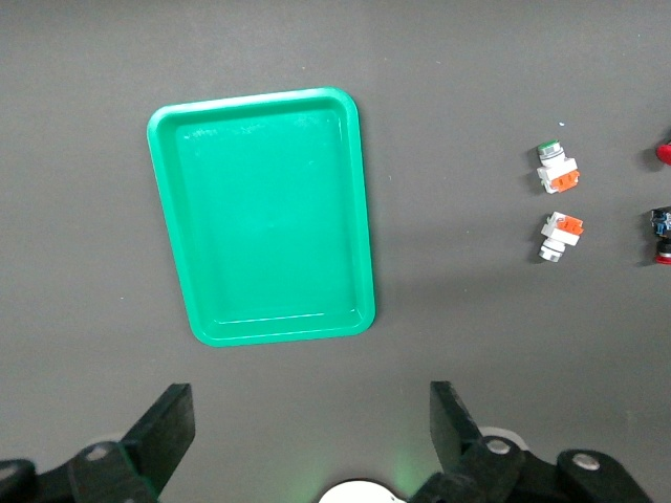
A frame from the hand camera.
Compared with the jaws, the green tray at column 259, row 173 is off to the left.
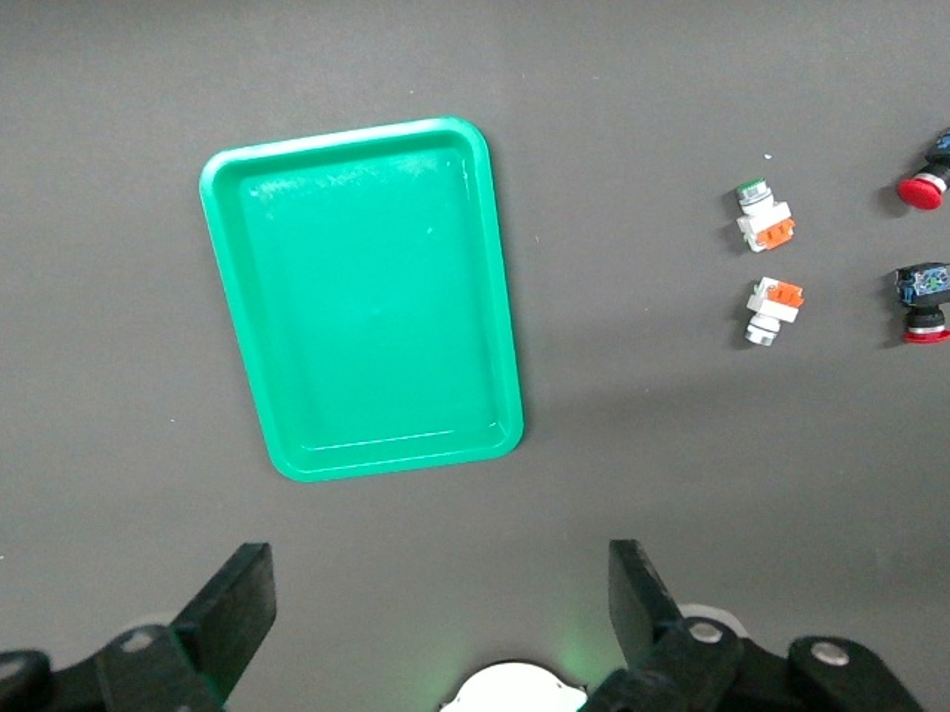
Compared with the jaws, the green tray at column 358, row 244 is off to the left.
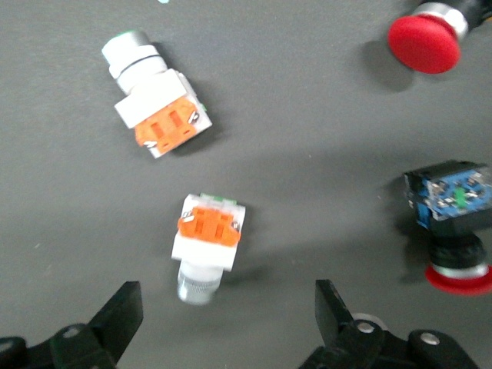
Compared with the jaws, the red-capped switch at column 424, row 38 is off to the right.
